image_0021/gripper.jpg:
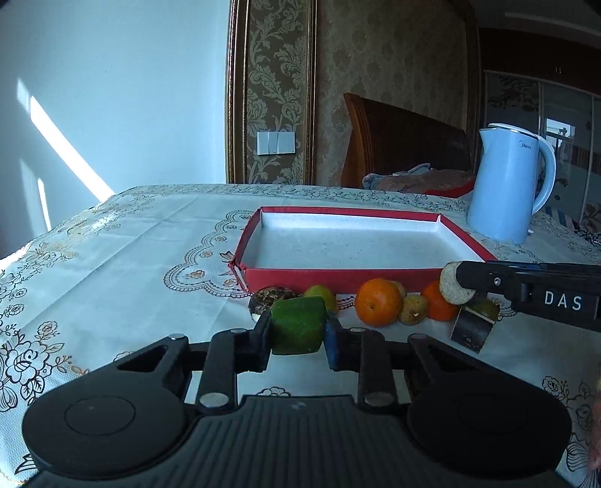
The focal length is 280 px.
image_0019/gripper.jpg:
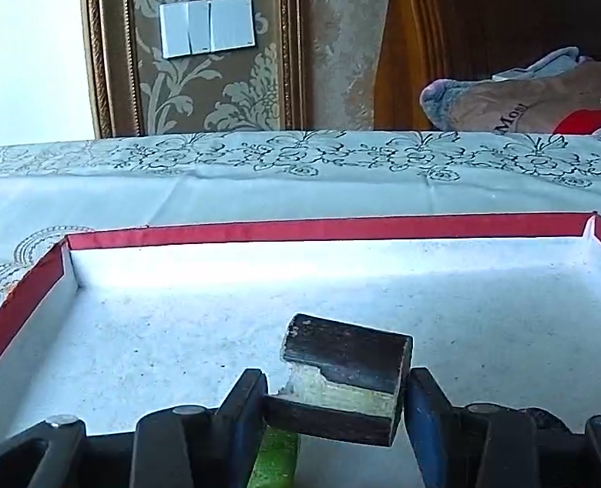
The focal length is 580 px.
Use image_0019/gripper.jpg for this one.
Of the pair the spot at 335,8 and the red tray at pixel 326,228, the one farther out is the spot at 335,8.
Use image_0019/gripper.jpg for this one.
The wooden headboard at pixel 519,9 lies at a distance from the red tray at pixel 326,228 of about 131.8 cm.
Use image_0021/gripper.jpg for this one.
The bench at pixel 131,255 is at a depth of 34.9 cm.
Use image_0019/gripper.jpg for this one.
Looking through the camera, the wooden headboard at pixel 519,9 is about 134.9 cm away.
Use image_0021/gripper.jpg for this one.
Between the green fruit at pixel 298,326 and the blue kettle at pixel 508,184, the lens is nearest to the green fruit.
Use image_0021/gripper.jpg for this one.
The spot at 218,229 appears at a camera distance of 43.9 cm.
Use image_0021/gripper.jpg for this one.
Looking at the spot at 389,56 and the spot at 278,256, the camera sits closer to the spot at 278,256.
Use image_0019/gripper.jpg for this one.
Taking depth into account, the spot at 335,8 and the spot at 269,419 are 112.9 cm apart.
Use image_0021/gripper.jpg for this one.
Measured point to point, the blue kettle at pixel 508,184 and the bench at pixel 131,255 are 66.3 cm apart.
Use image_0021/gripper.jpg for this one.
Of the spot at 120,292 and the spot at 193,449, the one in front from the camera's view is the spot at 193,449.
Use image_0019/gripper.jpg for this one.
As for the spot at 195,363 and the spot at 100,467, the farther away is the spot at 195,363.
